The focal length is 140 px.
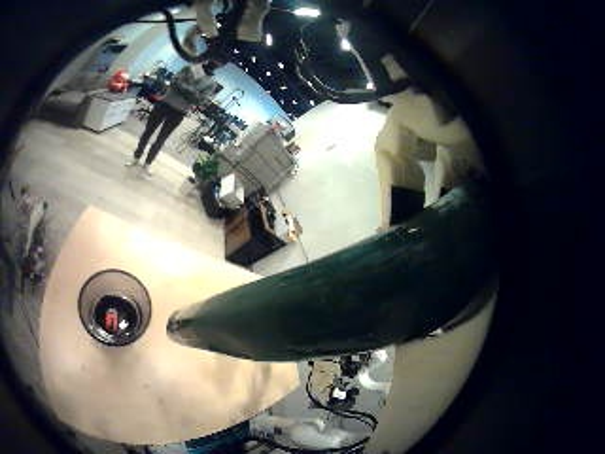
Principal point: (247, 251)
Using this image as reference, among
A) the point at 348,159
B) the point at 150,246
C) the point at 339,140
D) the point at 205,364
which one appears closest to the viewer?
the point at 205,364

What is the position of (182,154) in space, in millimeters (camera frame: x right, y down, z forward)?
(-1250, -1907, 2270)

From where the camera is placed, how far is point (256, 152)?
172.7 cm

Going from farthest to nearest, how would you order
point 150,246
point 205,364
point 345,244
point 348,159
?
point 348,159 > point 345,244 > point 150,246 > point 205,364

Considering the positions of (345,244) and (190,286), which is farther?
(345,244)

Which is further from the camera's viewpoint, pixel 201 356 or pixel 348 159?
pixel 348 159

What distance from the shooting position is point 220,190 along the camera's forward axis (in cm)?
188.6

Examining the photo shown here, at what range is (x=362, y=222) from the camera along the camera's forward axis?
1.157 metres

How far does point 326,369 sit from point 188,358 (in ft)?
1.380

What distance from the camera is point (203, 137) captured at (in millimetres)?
2716

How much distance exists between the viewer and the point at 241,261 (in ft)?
6.443

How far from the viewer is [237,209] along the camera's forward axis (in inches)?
81.69

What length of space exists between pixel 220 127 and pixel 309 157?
2.689 metres

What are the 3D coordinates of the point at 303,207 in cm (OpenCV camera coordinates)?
(75.4, -58.9, 174.8)

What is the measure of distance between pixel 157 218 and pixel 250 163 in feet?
4.820

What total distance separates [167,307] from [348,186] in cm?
200.9

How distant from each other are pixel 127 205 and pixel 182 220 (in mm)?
653

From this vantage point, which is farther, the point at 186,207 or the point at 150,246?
the point at 186,207

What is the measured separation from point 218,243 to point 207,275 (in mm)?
1336

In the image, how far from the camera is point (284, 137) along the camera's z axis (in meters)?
1.629

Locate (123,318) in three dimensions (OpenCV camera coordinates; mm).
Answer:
(-288, 158, 243)

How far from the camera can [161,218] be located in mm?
1389

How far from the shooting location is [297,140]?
7.502 ft
